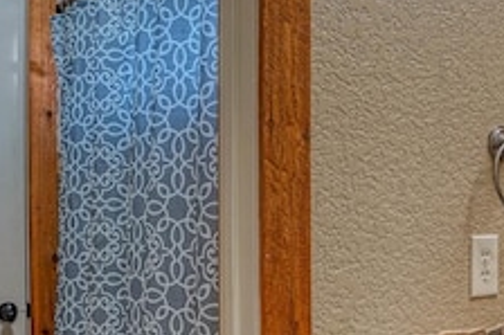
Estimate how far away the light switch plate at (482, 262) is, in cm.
134.4
